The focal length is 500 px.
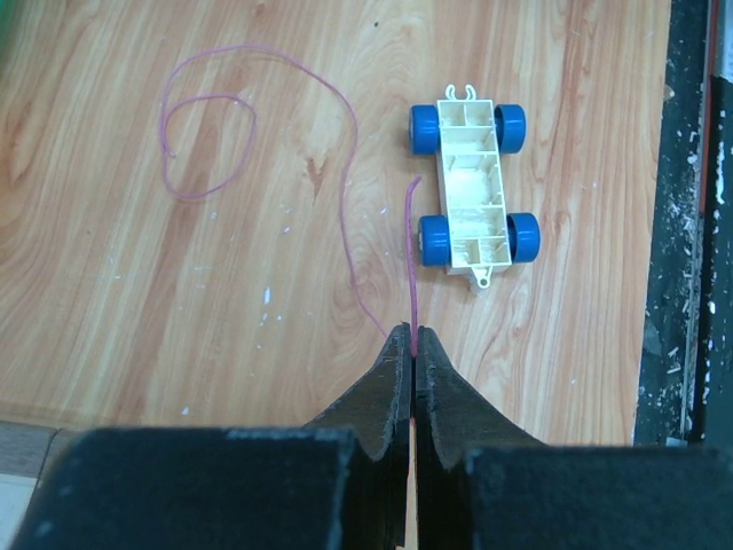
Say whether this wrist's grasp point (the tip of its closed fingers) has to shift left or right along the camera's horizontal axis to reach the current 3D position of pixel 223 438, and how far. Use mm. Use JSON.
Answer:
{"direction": "left", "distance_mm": 24}

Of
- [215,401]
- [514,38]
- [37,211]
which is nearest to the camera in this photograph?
[215,401]

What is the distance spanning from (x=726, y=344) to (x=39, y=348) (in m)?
0.37

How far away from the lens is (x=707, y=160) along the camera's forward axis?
29.5 cm

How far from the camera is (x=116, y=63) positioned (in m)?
0.30

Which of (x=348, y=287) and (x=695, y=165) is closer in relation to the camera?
(x=348, y=287)

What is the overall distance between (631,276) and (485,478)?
11.18 inches

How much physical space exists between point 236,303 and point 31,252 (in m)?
0.11

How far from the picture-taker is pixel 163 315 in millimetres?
269

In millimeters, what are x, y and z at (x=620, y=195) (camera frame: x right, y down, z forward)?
(155, -49, 287)

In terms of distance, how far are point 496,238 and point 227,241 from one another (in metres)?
0.14

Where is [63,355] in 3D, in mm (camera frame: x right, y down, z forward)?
(-151, 41, 265)

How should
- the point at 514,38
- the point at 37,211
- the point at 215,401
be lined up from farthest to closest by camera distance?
1. the point at 514,38
2. the point at 37,211
3. the point at 215,401

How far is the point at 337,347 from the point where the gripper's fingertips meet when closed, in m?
0.12

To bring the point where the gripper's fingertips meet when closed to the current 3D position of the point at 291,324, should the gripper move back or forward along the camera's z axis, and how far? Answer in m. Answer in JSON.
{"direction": "forward", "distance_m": 0.120}

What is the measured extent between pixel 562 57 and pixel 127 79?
0.864ft

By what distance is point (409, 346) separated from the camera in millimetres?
123

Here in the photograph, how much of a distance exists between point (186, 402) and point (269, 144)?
147 millimetres

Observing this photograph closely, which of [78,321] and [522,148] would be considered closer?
[78,321]

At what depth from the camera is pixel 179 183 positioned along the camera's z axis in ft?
0.94

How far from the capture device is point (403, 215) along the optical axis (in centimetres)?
28.2

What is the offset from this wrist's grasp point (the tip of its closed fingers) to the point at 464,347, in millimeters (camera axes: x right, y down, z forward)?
(39, 21, 118)

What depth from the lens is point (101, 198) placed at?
283 mm

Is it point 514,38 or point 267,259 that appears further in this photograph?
point 514,38

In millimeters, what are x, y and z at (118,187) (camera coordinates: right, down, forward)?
(-134, -48, 284)

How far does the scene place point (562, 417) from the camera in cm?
25.9

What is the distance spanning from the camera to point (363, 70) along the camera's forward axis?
302mm
